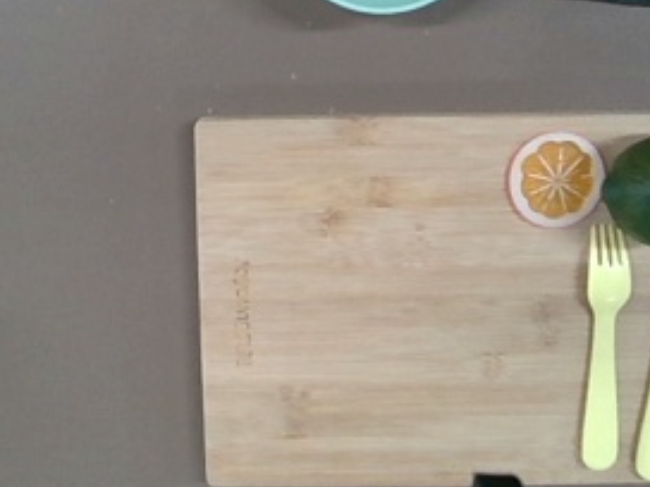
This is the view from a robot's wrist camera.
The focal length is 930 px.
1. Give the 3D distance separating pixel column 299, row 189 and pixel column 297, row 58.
~3.1 inches
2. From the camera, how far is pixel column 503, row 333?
~23.0 inches
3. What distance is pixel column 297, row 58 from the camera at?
~21.6 inches
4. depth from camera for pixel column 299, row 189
~21.9 inches
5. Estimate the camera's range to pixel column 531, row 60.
~21.8 inches
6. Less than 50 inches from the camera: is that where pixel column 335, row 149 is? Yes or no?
yes
